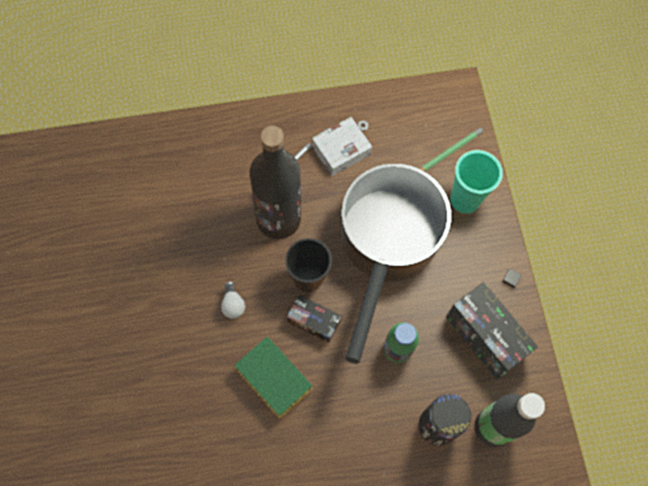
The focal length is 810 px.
<question>Is point (310, 384) more distant from the camera than 2 metres? Return a boolean.</question>
<answer>False</answer>
<question>what's the real distance point (310, 384) to point (415, 224)
Report lengths in meters. A rough figure will do. Just the number.</question>
<answer>0.3</answer>
<question>Which is the more faraway one, point (515, 182) or the bulb @ (232, 301)?</question>
<answer>point (515, 182)</answer>
